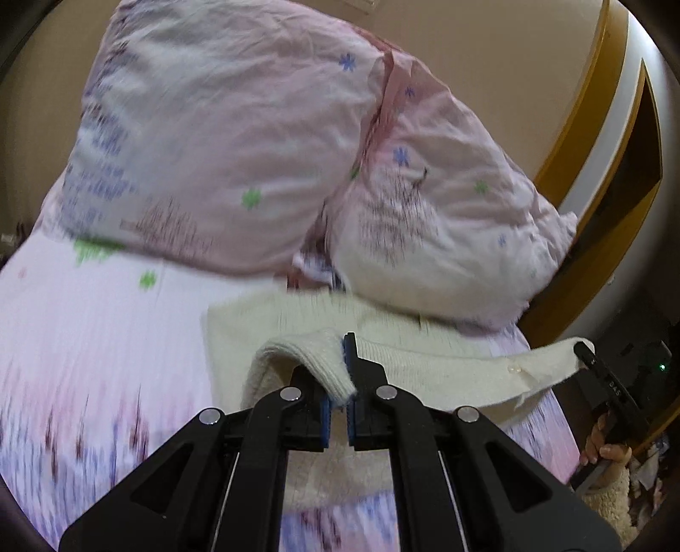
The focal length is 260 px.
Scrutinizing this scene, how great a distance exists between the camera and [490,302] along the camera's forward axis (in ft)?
1.41

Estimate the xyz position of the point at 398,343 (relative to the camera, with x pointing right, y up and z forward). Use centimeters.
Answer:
(8.9, -10.1, 38.1)

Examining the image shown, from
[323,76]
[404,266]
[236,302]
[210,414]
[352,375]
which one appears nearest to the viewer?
[210,414]

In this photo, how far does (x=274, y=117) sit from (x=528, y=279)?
0.51 meters

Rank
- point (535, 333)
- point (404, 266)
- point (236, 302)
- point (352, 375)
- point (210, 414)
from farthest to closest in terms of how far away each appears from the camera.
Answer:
point (535, 333), point (404, 266), point (236, 302), point (352, 375), point (210, 414)

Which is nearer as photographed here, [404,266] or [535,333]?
[404,266]

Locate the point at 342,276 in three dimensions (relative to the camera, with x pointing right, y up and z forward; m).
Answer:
(0.005, 0.000, 0.379)

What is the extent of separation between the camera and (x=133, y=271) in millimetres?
251

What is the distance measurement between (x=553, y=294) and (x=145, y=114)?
2100 millimetres

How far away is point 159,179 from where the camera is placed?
22.5cm

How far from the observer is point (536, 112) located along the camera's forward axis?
0.35 m

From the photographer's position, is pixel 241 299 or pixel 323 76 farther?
pixel 241 299

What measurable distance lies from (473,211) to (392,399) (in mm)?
355

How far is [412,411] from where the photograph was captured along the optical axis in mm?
69

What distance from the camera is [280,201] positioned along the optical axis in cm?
29.3

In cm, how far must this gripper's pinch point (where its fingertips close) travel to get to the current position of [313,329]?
19.9

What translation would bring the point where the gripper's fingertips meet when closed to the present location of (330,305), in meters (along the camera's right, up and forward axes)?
(-0.013, -0.006, 0.235)

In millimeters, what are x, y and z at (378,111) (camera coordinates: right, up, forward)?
(52, 220, 296)

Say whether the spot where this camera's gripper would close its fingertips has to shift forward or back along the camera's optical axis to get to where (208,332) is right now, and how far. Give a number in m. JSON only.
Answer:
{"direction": "forward", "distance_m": 0.126}

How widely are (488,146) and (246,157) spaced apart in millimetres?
317

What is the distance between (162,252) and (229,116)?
0.19m

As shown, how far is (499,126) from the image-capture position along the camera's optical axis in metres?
0.38

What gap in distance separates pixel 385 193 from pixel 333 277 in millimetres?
140

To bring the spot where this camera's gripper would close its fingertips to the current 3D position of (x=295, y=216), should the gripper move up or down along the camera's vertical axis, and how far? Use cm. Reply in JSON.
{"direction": "up", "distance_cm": 11.0}

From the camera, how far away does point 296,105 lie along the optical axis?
23.6 cm

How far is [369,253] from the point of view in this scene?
1.176 feet
